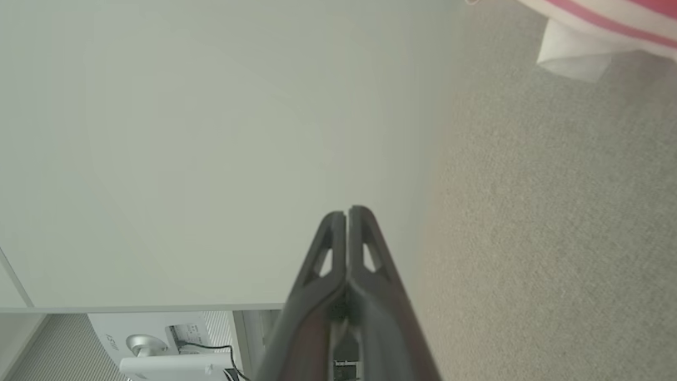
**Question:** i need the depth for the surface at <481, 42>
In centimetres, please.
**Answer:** about 31.3 cm

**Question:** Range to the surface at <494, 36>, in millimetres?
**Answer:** about 288 mm

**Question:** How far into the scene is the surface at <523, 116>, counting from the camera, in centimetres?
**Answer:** about 25.0 cm

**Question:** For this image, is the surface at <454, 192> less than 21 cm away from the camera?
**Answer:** no

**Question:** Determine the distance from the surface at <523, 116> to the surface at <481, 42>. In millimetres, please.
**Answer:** about 95 mm

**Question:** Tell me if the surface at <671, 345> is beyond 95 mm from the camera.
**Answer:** yes

